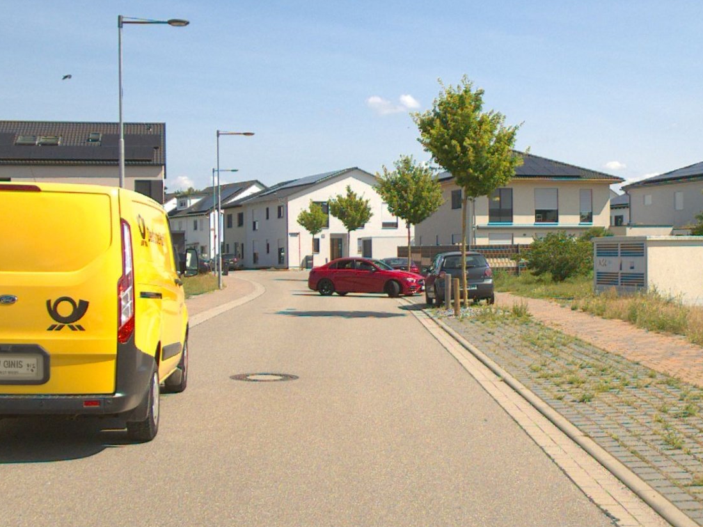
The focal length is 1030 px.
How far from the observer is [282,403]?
10.6 meters

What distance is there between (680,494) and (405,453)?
2.23 metres

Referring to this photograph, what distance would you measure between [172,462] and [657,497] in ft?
11.4

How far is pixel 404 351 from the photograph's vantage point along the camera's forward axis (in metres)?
16.3

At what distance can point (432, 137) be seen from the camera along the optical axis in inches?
972

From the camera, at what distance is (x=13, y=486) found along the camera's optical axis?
696 cm

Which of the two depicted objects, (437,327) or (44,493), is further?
(437,327)

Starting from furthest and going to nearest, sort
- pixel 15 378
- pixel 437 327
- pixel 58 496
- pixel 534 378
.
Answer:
pixel 437 327
pixel 534 378
pixel 15 378
pixel 58 496

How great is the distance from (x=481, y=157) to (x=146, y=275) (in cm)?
1707

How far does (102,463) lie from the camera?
771 centimetres

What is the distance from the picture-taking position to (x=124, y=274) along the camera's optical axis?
7.80m

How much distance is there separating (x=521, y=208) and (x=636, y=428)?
57492mm

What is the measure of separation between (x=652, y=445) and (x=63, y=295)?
15.5 feet

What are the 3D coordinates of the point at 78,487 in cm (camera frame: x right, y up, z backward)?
(-184, -145, -711)

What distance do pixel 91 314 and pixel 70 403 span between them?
0.63 m

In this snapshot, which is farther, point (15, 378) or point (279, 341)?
point (279, 341)

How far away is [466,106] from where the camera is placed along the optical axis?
2514 centimetres

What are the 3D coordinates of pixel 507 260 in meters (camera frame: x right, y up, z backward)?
(7.37, 0.12, -48.34)

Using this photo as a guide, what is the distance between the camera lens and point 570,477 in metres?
7.23

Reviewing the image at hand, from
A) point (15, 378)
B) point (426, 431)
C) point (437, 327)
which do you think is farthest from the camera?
point (437, 327)

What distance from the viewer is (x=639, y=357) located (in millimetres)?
14243

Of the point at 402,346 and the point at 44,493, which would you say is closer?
the point at 44,493

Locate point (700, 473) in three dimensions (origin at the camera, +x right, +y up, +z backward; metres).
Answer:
(2.44, -1.40, -7.11)
